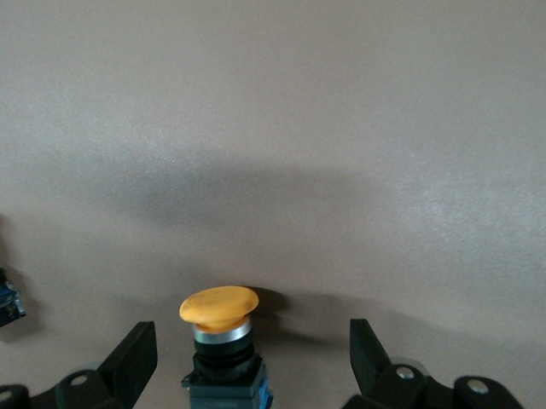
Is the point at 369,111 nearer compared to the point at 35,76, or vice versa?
the point at 369,111

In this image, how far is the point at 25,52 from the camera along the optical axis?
20.4 cm

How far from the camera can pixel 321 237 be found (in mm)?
175

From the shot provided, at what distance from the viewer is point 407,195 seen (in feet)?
0.547

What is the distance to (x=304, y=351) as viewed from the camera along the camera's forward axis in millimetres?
178

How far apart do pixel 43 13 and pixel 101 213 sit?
128 millimetres

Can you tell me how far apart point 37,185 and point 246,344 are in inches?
6.42

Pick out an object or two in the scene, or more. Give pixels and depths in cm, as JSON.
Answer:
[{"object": "orange-yellow cap", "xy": [219, 304], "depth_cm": 15.6}]

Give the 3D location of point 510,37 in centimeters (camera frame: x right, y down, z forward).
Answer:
(11.3, -8.1, 15.7)

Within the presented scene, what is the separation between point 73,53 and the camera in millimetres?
198

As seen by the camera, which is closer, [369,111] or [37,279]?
[369,111]

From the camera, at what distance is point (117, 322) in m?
0.197

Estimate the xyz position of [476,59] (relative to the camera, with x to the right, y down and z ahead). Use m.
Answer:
(0.098, -0.072, 0.160)

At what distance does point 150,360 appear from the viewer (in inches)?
5.64

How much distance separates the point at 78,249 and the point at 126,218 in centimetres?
3.8

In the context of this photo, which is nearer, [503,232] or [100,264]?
[503,232]

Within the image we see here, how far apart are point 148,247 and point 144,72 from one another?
0.335 ft

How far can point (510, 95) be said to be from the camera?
0.157 metres
